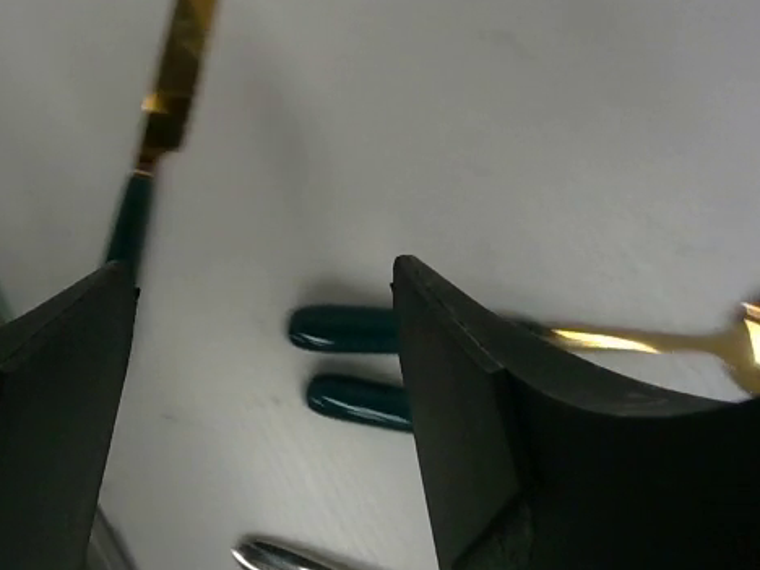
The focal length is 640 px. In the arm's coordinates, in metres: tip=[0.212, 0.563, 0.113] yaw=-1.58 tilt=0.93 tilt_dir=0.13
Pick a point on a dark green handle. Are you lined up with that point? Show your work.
Dark green handle: at (341, 397)
Going straight down, the gripper lands at: (313, 252)
Offset right in the image ≈ 0.010 m
Offset up in the image ≈ -0.049 m
Image right, in the arm's axes = (cos(yaw), sin(yaw)) = (cos(-1.58), sin(-1.58)) = (-0.009, -1.000)
Image up, in the arm's axes = (-sin(yaw), cos(yaw)) = (1.000, -0.009)
Move = offset right × image right + offset up × image up = 0.010 × (-0.009, -1.000) + (-0.049) × (1.000, -0.009) = (-0.049, -0.010) m
New position = tip + move = (0.212, 0.563) + (-0.049, -0.010) = (0.163, 0.553) m
Distance to move = √((-0.049)² + (-0.010)²) = 0.050 m
Lined up (within 0.02 m)? 0.050 ≥ 0.02, so no
